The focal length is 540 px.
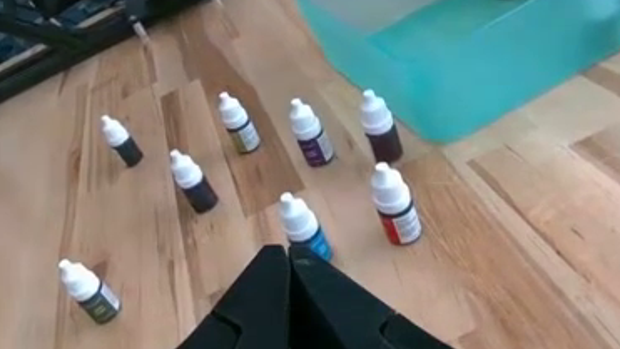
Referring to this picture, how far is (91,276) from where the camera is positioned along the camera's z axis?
30.7cm

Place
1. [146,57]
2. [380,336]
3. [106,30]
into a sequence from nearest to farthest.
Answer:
[380,336] < [146,57] < [106,30]

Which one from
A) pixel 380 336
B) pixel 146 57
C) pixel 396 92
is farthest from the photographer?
pixel 146 57

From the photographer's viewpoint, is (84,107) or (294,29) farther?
(84,107)

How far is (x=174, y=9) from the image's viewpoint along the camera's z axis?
71.2 centimetres

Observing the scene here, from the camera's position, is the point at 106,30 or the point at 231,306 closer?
the point at 231,306

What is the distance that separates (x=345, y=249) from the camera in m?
0.306

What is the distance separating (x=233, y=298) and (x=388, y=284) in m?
0.212

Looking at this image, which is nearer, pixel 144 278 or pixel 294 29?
pixel 144 278

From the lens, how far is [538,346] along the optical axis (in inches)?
9.28

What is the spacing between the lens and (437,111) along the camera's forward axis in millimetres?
334

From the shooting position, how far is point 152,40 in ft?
2.189

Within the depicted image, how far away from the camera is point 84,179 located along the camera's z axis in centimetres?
46.4

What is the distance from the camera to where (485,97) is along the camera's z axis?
34.0 cm

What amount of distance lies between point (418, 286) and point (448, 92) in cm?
12.1

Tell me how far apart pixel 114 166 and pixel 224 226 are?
16.6 cm

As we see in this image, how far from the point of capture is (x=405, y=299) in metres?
0.271

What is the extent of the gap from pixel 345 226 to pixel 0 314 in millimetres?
252

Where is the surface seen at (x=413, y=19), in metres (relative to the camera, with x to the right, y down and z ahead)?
(0.087, -0.133, 0.477)

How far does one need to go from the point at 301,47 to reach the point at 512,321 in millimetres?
331

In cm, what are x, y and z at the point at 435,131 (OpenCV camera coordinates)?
(7.5, -2.6, 34.1)

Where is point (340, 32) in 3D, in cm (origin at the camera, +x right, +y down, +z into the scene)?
(2.0, -10.1, 39.0)

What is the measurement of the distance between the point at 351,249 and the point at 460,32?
223 mm
